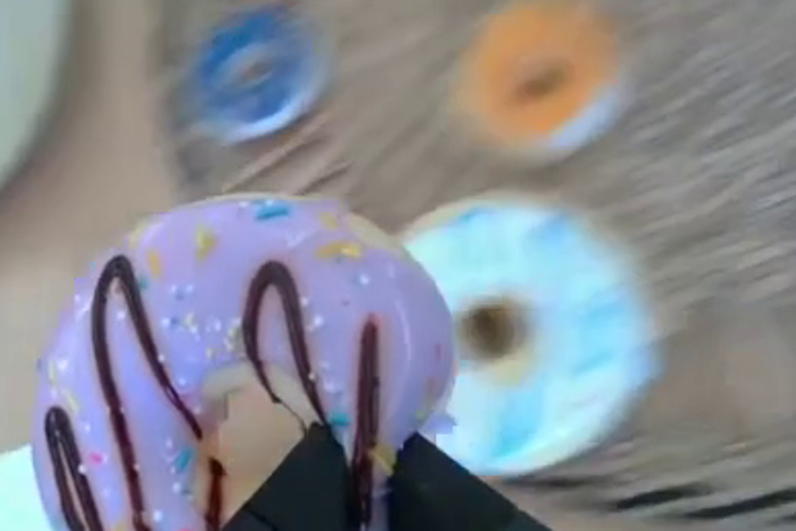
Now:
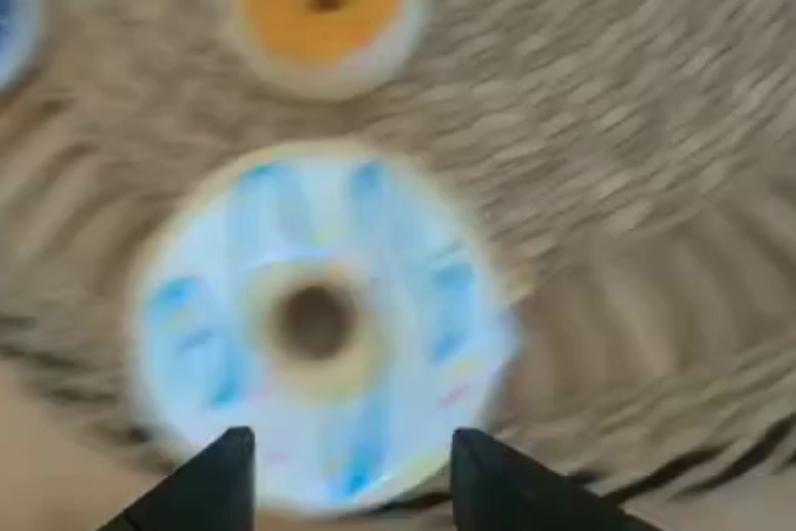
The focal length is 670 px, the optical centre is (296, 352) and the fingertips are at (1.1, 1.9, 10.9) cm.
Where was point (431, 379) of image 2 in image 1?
[569, 387]
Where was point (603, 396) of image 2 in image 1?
[727, 426]
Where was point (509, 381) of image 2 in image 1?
[642, 400]
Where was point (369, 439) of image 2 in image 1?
[514, 422]
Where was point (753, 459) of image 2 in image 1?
out of view
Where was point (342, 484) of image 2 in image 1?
[493, 448]
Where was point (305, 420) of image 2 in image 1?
[479, 398]
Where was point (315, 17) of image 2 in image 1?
[527, 98]
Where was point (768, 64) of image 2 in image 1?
out of view
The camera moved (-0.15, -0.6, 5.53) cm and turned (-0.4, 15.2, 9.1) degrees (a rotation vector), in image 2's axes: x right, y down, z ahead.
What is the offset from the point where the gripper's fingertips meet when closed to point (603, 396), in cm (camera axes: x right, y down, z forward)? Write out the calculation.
Match in image 1: (727, 426)
Lens distortion: small
Corrected for the turn = (727, 426) rotated by (0.4, -15.2, -9.1) degrees = (513, 365)
Disparity in x = 513 − 603 = -90 px
Pixels from centre = 513 − 296 = 217 px
Depth = (focal length × move right − pixels from centre × move ahead) ÷ disparity = (670 × (-0.15) − 217 × 5.53) ÷ (-90) = (-100.5 − 1200.01) ÷ (-90) = -1300.51 ÷ (-90) = 14.5 cm
Right of the camera = (x − centre x) × depth ÷ focal length = (603 − 296) × 14.5 ÷ 670 = 6.6 cm
Down from the camera = (y − centre y) × depth ÷ focal length = (396 − 352) × 14.5 ÷ 670 = 1.0 cm
From the fingertips = (right, down, depth) − fingertips = (6.6, 1.0, 14.5) − (1.1, 1.9, 10.9) = (5.5, -0.9, 3.6) cm
Between the fingers? no
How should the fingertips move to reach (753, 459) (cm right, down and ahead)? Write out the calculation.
Match in image 1: out of view, so can't triangulate
Depth ≈ 14.5 cm
Right of the camera = (x − centre x) × depth ÷ focal length = (753 − 296) × 14.5 ÷ 670 = 9.9 cm
Down from the camera = (y − centre y) × depth ÷ focal length = (459 − 352) × 14.5 ÷ 670 = 2.3 cm
From the fingertips = (right, down, depth) − fingertips = (9.9, 2.3, 14.5) − (1.1, 1.9, 10.9) = (8.8, 0.4, 3.6) cm
Between the fingers? no
